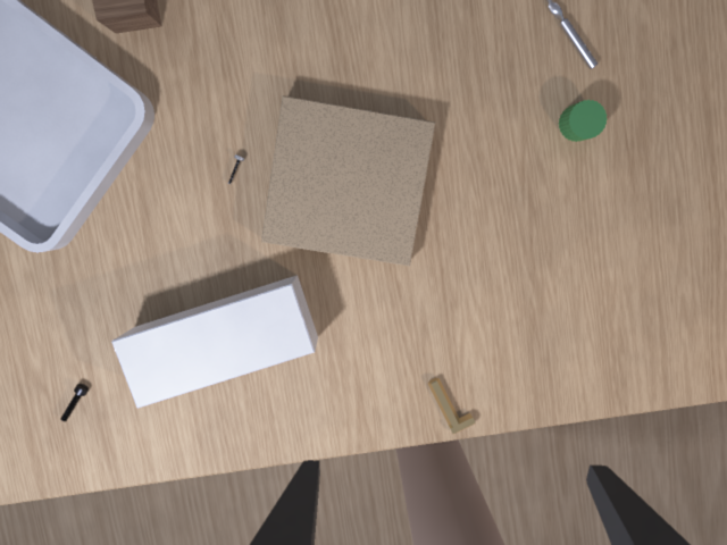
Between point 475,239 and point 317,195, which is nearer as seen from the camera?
point 317,195

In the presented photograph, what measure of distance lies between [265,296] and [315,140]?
11.0cm

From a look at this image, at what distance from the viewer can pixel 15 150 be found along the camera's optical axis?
0.42 meters

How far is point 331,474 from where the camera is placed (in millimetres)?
1157

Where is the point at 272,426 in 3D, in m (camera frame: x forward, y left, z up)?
(0.451, 0.069, -0.116)

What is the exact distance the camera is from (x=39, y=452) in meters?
0.45

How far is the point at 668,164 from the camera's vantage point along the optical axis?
43.3 centimetres

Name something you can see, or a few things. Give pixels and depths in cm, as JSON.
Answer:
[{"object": "box", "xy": [347, 181], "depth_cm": 40.8}, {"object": "block", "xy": [216, 342], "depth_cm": 39.7}, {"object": "tray", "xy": [58, 130], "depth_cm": 41.7}, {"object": "hex key", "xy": [449, 409], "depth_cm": 44.4}, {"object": "cap", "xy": [583, 120], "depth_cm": 40.7}, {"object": "bolt", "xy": [235, 167], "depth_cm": 42.1}]

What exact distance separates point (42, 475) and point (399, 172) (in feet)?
1.14

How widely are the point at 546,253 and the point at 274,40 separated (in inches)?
9.69

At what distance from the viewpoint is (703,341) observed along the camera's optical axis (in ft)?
1.48

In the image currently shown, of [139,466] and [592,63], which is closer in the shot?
[592,63]

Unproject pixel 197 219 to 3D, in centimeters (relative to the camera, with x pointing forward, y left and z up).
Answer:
(43.0, 11.9, 3.8)

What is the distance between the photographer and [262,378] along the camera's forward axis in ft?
1.46

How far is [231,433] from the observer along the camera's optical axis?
0.45 metres

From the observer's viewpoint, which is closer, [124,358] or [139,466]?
[124,358]

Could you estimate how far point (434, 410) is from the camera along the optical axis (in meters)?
0.45

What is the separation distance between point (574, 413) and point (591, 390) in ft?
0.07
